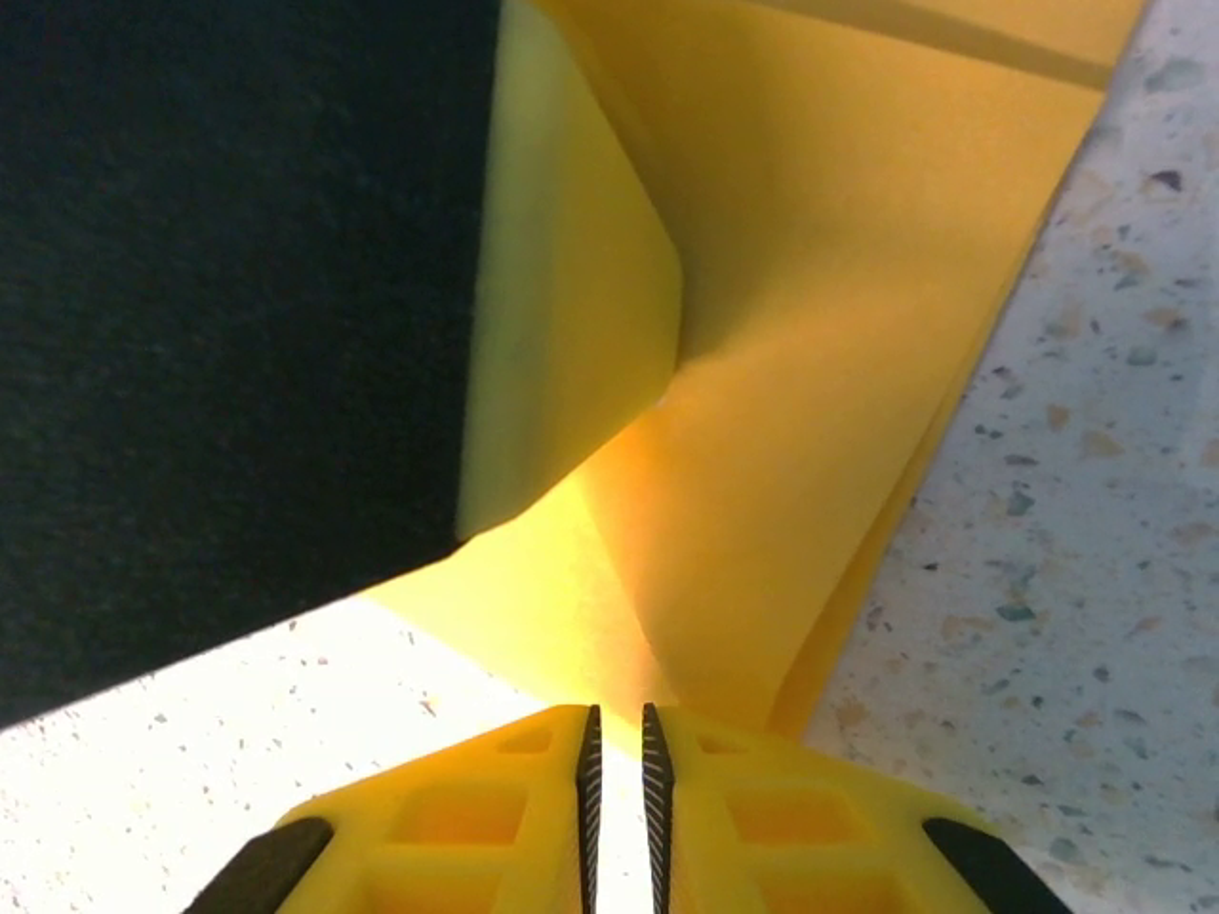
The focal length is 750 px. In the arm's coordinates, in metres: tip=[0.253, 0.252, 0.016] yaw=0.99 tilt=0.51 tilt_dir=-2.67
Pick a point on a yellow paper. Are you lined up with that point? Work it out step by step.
Yellow paper: at (852, 179)
Where the gripper would land: (649, 709)
Offset right in the image ~ 0.023 m
Offset up in the image ~ 0.065 m
Image right, in the arm's axes = (cos(yaw), sin(yaw)) = (cos(0.99), sin(0.99)) = (0.549, 0.836)
Image up, in the arm's axes = (-sin(yaw), cos(yaw)) = (-0.836, 0.549)
Move = offset right * image right + offset up * image up = 0.023 * (0.549, 0.836) + 0.065 * (-0.836, 0.549) = (-0.042, 0.055) m
Target = tip + move = (0.253, 0.252) + (-0.042, 0.055) = (0.211, 0.307) m
Distance to move = sqrt((-0.042)**2 + 0.055**2) = 0.069 m
Lined up (within 0.02 m)? 0.069 >= 0.02, so no
